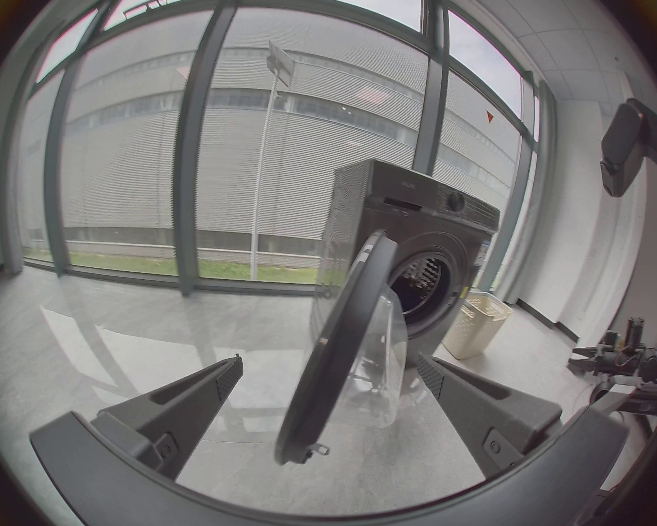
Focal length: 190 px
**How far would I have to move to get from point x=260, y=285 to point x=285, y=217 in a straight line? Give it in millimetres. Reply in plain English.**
roughly 500 millimetres

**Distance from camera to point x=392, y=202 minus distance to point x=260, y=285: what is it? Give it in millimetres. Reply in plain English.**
-809 millimetres.

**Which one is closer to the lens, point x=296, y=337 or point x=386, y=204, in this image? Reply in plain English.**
Point x=386, y=204, it seems.

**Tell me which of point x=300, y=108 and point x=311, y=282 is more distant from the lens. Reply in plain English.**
It's point x=311, y=282.

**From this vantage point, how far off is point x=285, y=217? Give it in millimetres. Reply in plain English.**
Depth: 1146 millimetres.

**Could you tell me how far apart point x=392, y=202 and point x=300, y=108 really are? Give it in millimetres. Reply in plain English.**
Just about 917 millimetres.

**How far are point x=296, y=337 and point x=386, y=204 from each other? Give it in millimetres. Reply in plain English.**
796 millimetres or so.

